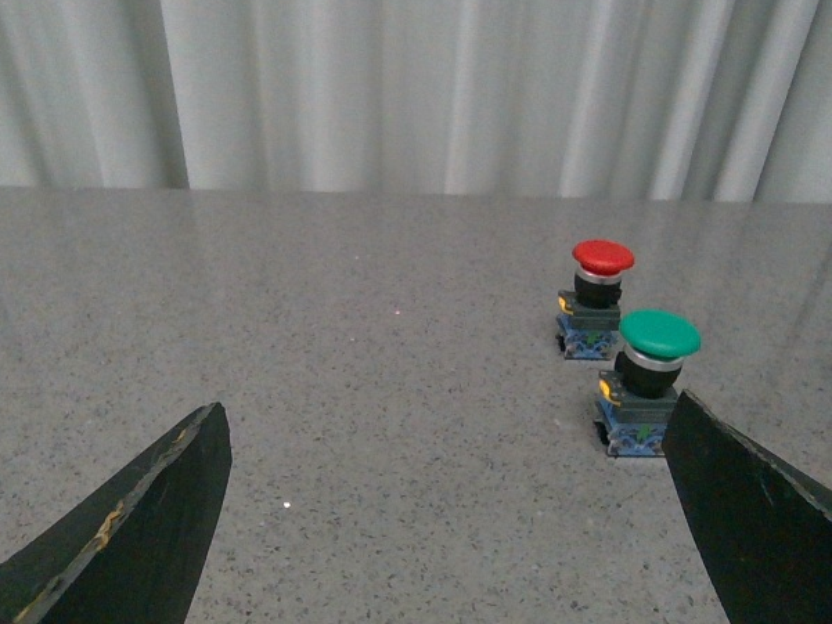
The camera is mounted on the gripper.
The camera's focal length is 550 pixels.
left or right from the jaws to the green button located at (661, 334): Right.
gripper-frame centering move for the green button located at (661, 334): Right 127 millimetres / down 82 millimetres.
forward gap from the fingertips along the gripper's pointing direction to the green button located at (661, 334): 151 millimetres.
